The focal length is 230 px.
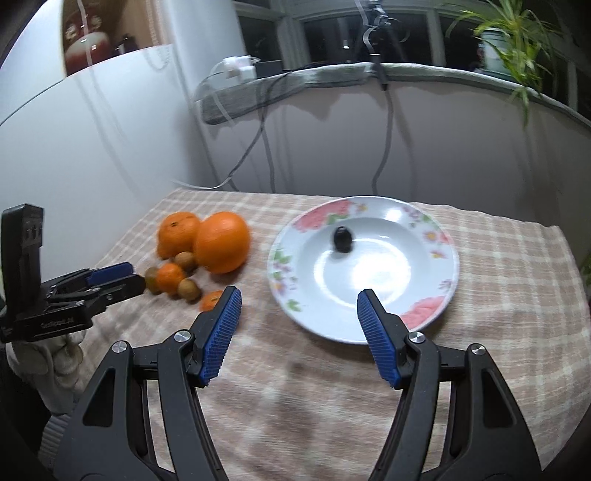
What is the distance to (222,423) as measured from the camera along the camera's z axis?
0.425ft

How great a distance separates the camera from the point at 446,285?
0.525 feet

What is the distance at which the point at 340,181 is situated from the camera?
19.82 inches

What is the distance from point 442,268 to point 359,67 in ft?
1.161

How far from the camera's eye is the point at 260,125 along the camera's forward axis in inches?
19.10

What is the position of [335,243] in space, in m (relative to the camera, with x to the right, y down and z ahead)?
(0.041, 0.009, 0.247)

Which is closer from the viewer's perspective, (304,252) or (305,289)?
(305,289)

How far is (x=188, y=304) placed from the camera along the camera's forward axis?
23.6 centimetres

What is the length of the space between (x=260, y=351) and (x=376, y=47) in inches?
19.61

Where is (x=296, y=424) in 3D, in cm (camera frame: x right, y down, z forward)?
(-0.1, 14.1, 12.6)

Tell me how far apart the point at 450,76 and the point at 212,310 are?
0.450 meters

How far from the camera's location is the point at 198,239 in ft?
0.784

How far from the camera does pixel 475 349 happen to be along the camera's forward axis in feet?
0.194

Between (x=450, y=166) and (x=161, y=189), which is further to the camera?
(x=161, y=189)

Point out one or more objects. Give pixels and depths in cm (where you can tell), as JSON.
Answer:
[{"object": "cloth-covered table", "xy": [517, 259]}, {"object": "flowered white plate", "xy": [443, 266], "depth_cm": 17.8}]

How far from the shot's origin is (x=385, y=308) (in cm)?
18.4

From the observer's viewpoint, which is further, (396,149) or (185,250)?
(396,149)

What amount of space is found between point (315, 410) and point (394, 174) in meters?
0.440
